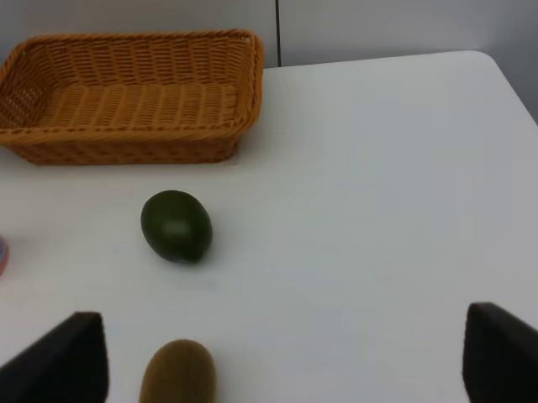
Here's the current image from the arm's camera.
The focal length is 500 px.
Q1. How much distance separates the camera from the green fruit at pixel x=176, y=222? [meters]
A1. Close to 0.430 meters.

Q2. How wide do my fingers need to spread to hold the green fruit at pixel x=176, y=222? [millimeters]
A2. Approximately 60 millimeters.

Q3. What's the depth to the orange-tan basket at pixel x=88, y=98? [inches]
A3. Its depth is about 25.9 inches.

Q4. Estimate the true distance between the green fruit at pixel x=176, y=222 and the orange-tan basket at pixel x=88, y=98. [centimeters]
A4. About 31.4 centimeters.

